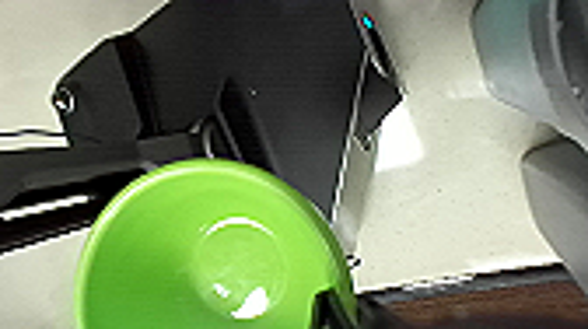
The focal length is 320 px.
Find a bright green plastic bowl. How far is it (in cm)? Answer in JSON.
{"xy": [211, 253], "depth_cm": 18.3}
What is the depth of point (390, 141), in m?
0.71
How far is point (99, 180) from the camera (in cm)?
32.9
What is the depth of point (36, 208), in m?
0.29
